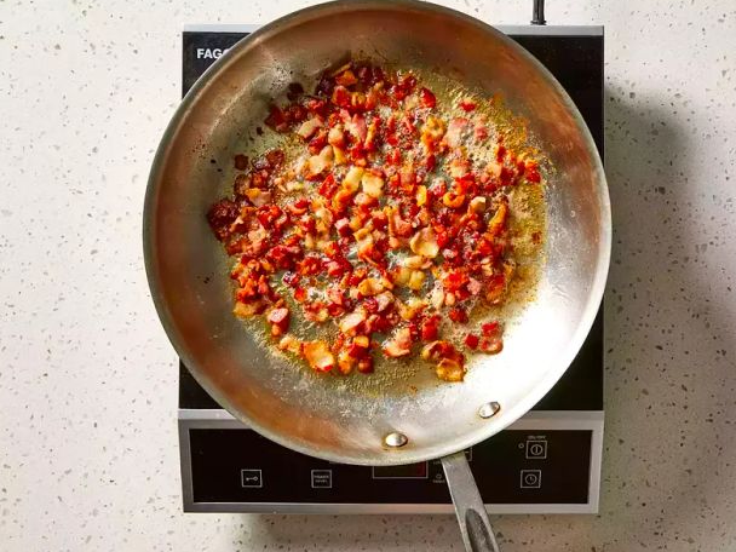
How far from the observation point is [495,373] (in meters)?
0.78

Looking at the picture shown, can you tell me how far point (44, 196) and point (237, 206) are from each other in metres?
0.20

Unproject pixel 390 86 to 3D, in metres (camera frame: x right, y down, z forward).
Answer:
(0.02, -0.17, 0.80)

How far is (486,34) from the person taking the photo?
742 millimetres

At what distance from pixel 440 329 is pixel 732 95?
1.17 feet

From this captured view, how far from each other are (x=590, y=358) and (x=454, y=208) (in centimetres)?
18

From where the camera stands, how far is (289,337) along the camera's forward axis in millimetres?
791

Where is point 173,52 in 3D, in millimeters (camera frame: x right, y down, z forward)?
(-186, -214, 839)

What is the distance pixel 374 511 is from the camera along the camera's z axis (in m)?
0.79

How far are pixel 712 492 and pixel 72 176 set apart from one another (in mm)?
677

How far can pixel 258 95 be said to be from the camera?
798mm

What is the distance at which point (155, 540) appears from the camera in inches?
33.0

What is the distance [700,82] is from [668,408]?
1.01ft

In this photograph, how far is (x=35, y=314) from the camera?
840 mm

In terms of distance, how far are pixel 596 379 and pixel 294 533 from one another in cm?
32

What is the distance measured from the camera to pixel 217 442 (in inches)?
30.6

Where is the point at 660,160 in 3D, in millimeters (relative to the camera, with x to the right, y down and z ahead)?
(276, -109, 822)

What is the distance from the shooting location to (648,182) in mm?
822
